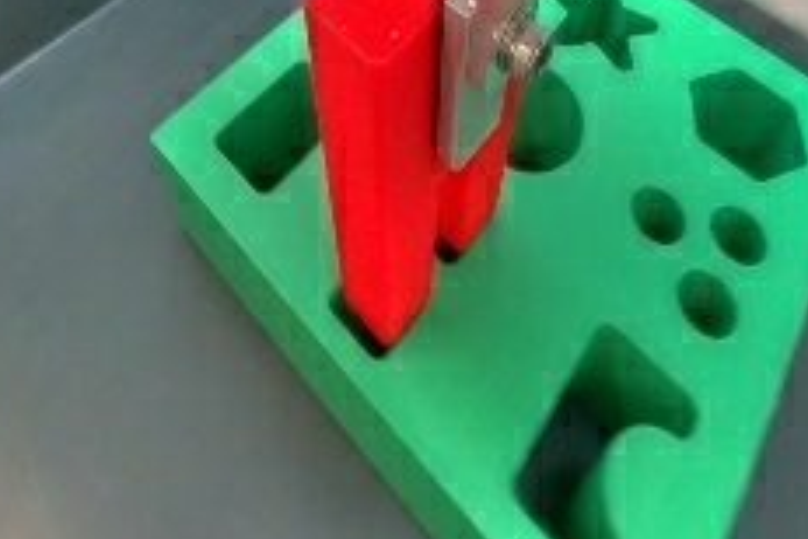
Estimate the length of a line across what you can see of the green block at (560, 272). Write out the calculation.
Real size ≈ 23.8 cm
Edges: (354, 440), (799, 78)
Size in pixels = √((799 - 354)² + (440 - 78)²) = 574 px
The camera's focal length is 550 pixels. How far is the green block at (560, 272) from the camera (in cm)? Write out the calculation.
Distance from the camera = focal length · real size / size in pixels = 550 · 23.8 / 574 = 22.8 cm
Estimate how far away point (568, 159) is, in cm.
25.2
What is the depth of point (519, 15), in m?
0.11
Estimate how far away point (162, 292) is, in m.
0.25
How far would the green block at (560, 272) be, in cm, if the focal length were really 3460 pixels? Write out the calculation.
Distance from the camera = focal length · real size / size in pixels = 3460 · 23.8 / 574 = 143.5 cm
